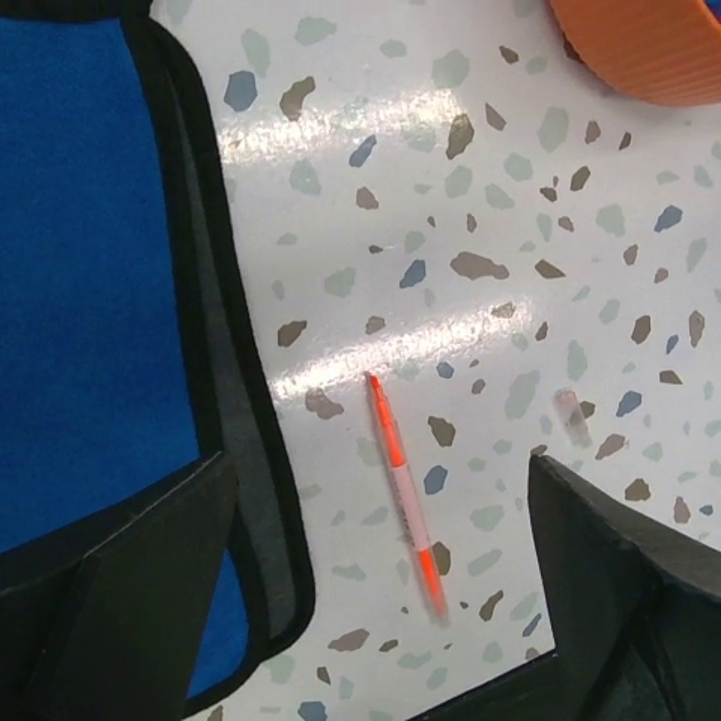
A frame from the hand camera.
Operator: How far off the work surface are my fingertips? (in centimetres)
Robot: 12.3 centimeters
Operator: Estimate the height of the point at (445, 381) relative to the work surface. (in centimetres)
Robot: 0.0 centimeters
